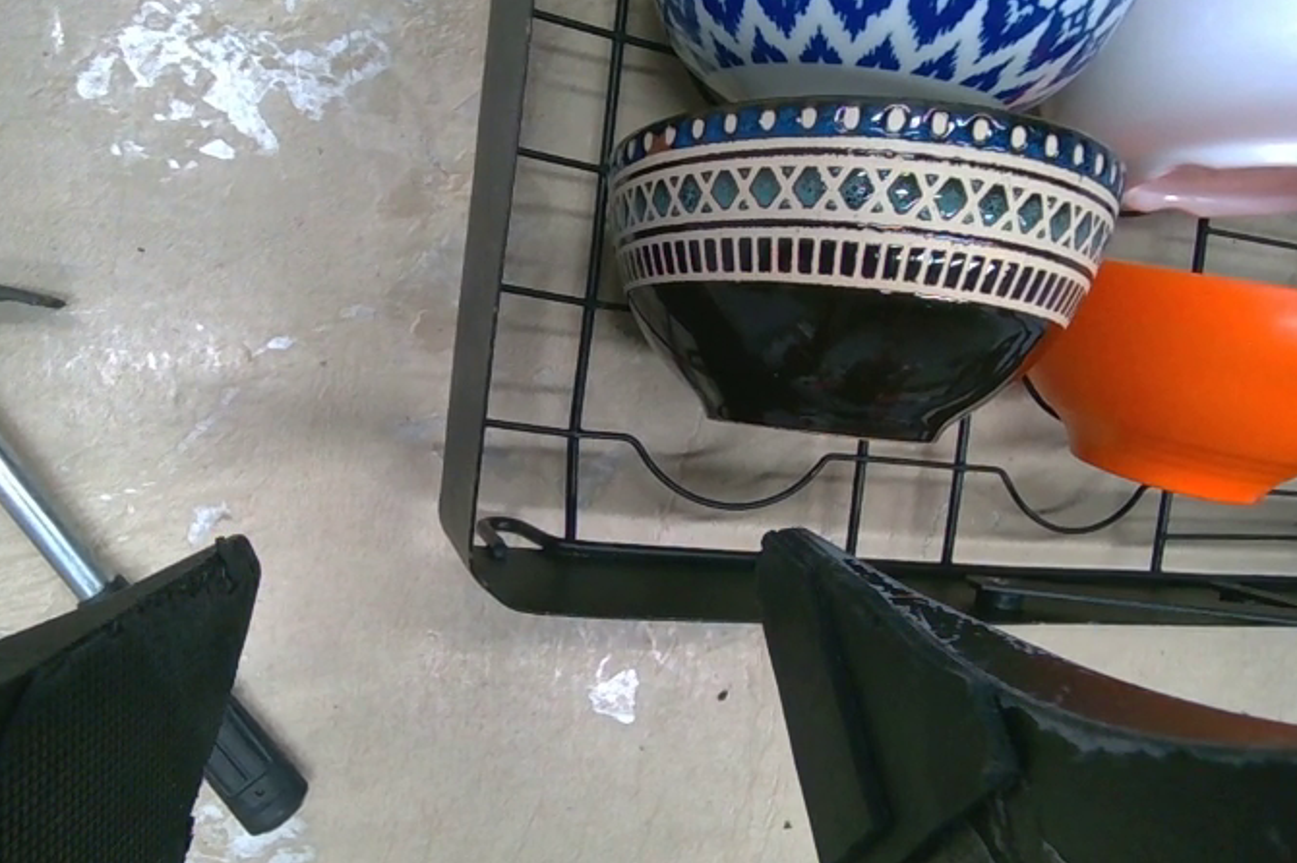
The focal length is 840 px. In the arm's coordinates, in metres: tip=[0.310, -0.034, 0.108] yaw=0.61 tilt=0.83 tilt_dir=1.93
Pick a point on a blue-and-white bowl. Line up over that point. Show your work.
Blue-and-white bowl: pixel (941, 18)
Going straight down, the gripper lands at: (450, 487)
Offset right in the image ~ 0.077 m
Offset up in the image ~ 0.098 m
Image right, in the arm's axes = (cos(yaw), sin(yaw)) = (cos(0.61), sin(0.61)) = (0.820, 0.573)
Image up, in the arm's axes = (-sin(yaw), cos(yaw)) = (-0.573, 0.820)
Move = offset right * image right + offset up * image up = 0.077 * (0.820, 0.573) + 0.098 * (-0.573, 0.820) = (0.007, 0.124) m
New position = tip + move = (0.310, -0.034) + (0.007, 0.124) = (0.317, 0.090) m
Distance to move = sqrt(0.007**2 + 0.124**2) = 0.124 m
Lined up to begin with (within 0.02 m)? 0.124 >= 0.02, so no
